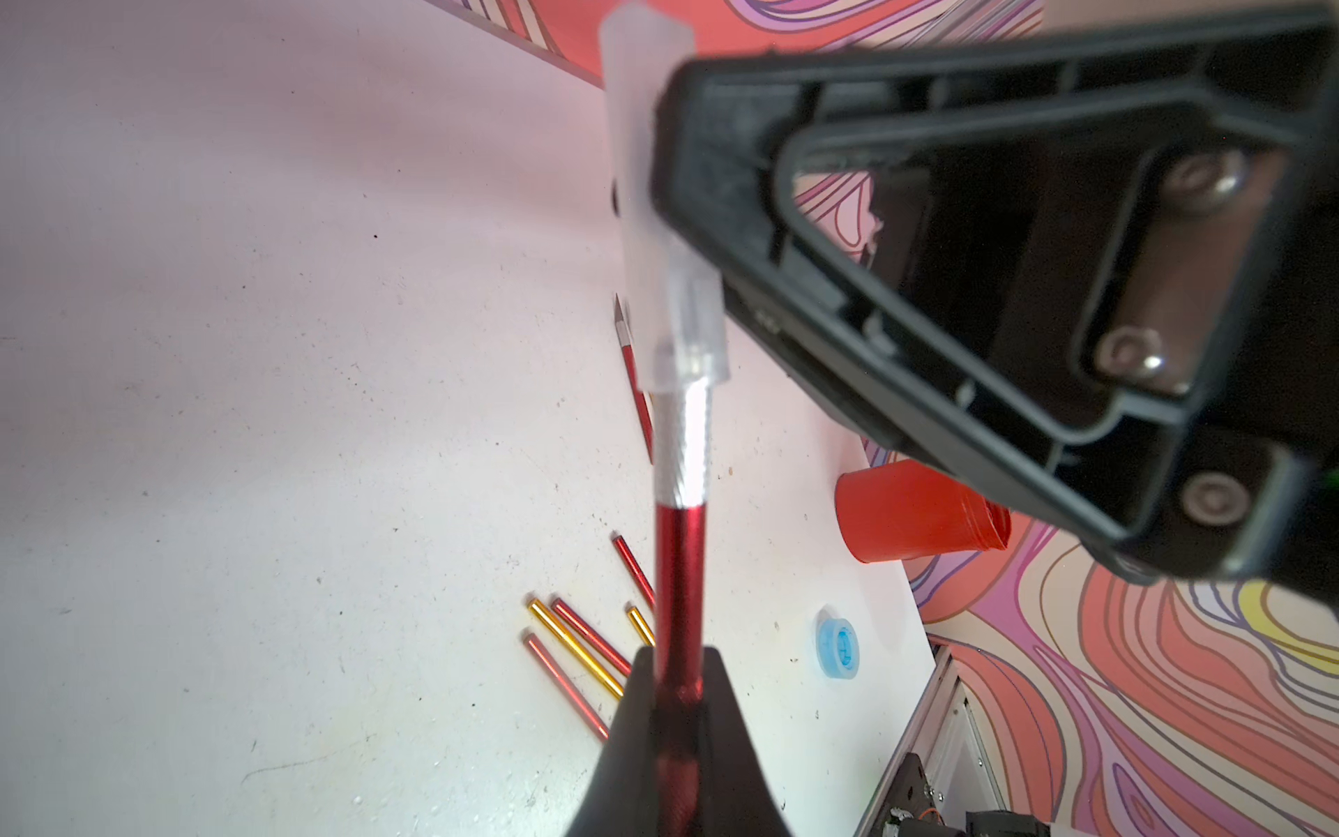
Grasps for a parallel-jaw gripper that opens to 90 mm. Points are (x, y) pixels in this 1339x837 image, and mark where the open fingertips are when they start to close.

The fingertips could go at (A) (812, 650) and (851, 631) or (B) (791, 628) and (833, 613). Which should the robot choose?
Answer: A

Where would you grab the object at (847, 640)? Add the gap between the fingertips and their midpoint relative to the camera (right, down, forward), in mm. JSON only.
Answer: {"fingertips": [[830, 609], [840, 691]], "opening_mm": 69, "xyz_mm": [163, 221, 466]}

